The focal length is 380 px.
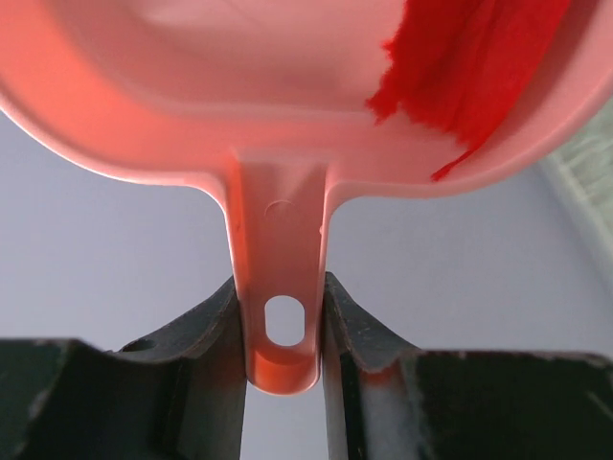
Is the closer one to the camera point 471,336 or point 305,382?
point 305,382

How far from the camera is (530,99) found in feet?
0.287

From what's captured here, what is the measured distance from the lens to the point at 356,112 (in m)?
0.113

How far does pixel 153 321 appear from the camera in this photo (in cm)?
34.6

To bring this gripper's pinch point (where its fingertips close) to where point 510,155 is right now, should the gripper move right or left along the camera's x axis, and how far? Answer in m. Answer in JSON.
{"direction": "right", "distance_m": 0.052}

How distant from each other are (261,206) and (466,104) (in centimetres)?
6.3

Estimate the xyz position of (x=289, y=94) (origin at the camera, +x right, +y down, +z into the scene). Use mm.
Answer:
(-5, -41, 112)

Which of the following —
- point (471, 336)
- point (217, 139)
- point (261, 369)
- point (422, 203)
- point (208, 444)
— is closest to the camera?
point (208, 444)

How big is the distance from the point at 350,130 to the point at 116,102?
0.066m

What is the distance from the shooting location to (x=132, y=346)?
0.235 feet

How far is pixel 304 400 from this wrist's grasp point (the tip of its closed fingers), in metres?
0.235

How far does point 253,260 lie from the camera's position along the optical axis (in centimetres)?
10.5

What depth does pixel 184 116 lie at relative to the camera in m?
0.108

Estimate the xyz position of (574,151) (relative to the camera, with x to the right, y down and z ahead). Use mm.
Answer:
(280, -84, 386)

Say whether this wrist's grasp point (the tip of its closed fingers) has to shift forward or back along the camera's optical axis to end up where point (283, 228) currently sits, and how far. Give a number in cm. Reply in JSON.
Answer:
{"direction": "back", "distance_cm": 4.9}

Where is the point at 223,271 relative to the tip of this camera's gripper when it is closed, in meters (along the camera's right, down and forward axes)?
(-0.074, 0.021, 0.218)

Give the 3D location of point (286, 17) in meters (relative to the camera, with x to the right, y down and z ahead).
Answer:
(-0.005, -0.060, 0.105)

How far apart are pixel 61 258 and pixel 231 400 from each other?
0.337 meters

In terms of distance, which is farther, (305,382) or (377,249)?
(377,249)

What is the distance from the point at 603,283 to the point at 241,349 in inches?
18.00

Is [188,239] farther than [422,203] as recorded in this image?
No

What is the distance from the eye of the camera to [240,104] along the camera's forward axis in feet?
0.368

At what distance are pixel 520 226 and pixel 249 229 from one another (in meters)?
0.409

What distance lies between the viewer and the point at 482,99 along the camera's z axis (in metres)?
0.100

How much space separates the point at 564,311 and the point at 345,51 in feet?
1.359

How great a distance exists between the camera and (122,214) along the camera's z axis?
37.2 centimetres

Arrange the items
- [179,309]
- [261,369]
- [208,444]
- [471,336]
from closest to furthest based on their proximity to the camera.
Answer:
1. [208,444]
2. [261,369]
3. [179,309]
4. [471,336]
